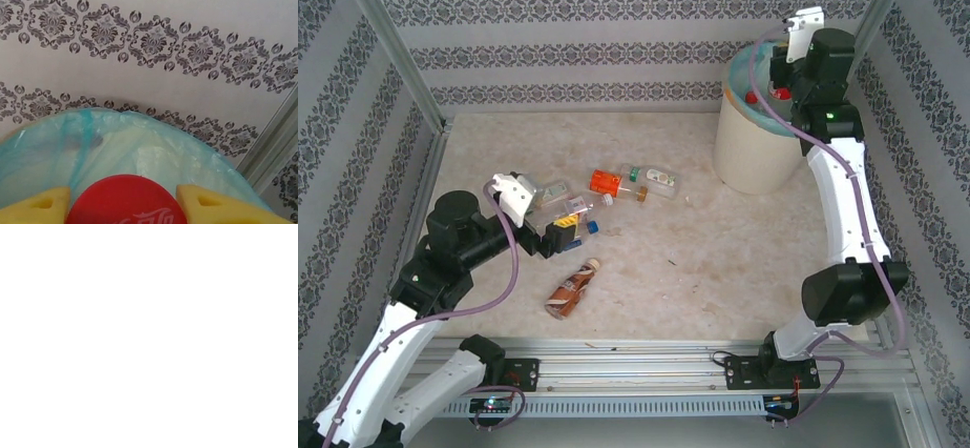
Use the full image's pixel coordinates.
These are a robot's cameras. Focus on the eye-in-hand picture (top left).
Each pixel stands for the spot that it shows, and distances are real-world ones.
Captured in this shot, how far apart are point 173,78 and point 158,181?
13.5 centimetres

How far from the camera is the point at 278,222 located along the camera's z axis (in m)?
0.07

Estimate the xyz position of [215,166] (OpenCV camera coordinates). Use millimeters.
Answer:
(63, 52, 330)

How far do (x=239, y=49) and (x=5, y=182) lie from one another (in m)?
0.30

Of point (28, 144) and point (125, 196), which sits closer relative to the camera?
point (125, 196)

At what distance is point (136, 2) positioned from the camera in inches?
13.84

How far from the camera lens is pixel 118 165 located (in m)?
0.36

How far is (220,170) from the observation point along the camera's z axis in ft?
1.08

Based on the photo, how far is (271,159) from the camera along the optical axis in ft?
1.66

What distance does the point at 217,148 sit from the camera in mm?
524

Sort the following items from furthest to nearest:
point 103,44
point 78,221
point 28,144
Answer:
point 103,44
point 28,144
point 78,221

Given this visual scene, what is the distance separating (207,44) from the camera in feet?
1.30

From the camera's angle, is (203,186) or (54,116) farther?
(203,186)

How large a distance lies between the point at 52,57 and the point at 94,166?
0.463 feet

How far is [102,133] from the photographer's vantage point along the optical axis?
1.076 feet

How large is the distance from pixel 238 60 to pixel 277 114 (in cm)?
11.3

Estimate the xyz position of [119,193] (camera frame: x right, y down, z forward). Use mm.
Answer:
(-7, 19, 79)
